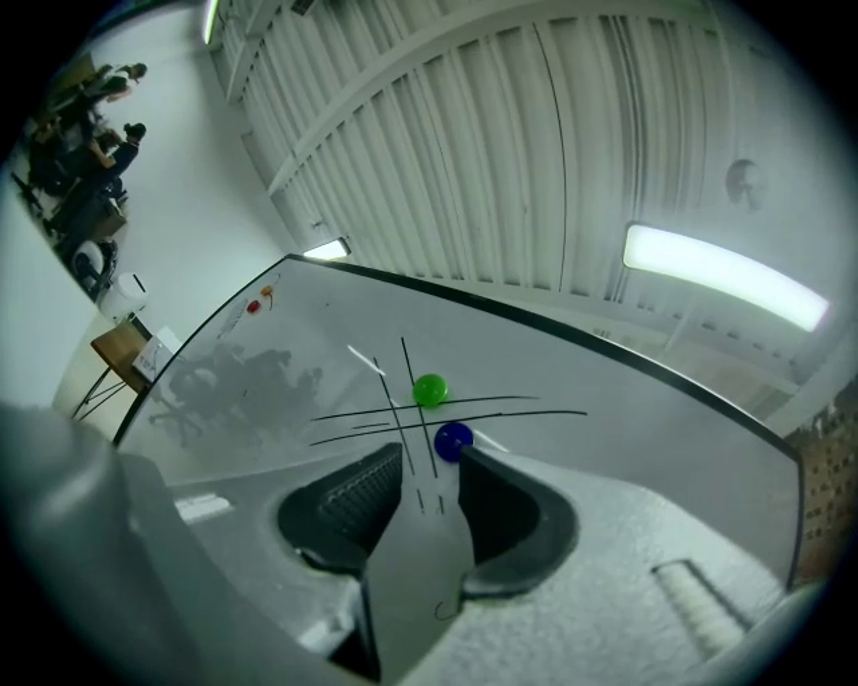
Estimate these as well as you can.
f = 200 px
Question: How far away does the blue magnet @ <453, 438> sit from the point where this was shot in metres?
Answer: 0.140 m

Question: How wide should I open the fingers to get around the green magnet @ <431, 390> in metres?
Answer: 0.029 m

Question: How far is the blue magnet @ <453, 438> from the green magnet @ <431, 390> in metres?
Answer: 0.044 m

